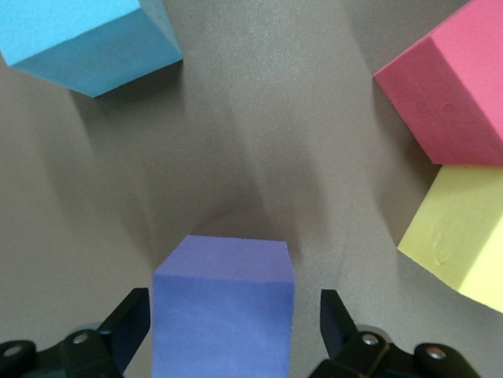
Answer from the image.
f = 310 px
Question: what sideways move puts the gripper in line with the purple block @ (223, 311), in mm?
Answer: Left: 2 millimetres.

Question: The red block @ (453, 90) - up or down from the tool axis in the wrist image?
Answer: Up.

Question: Before approaching the yellow block @ (459, 235), how far must I move horizontally and vertically to be lined up, in mm?
Answer: Right: 104 millimetres, up: 45 millimetres.

Question: how much to nudge the hand left or right for the red block @ (453, 90)
[mm]
Answer: Right: 90 millimetres.

Question: Which way to the blue block @ (87, 40) from the tool tip, left or right?
Answer: Left.

Question: Depth of the red block @ (453, 90) from the viewer, in mm?
Answer: 121 millimetres.

